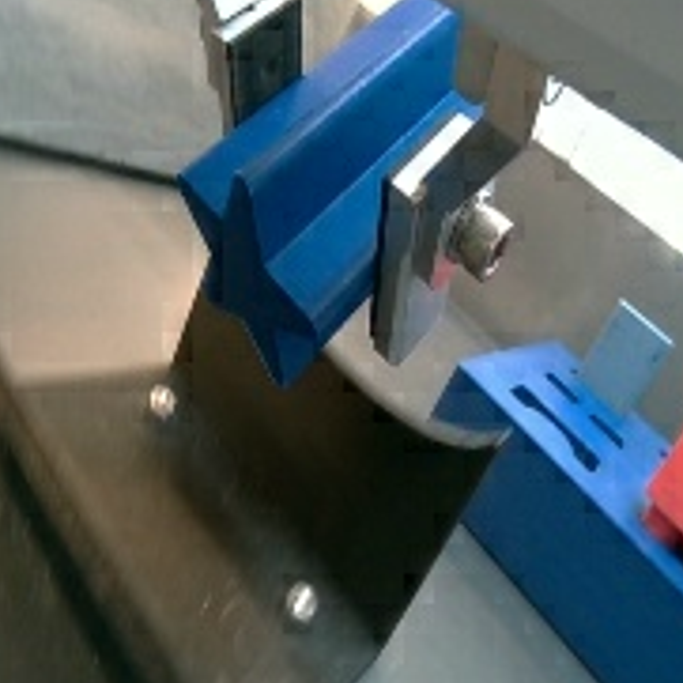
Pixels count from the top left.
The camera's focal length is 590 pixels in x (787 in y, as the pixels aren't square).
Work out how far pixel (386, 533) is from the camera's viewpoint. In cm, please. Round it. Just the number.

19

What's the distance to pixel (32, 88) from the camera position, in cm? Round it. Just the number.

32

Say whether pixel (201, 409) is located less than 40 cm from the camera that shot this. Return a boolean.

true

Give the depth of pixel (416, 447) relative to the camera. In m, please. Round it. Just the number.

0.19

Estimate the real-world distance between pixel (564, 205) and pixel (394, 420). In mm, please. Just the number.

460

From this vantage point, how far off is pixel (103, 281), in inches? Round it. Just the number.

11

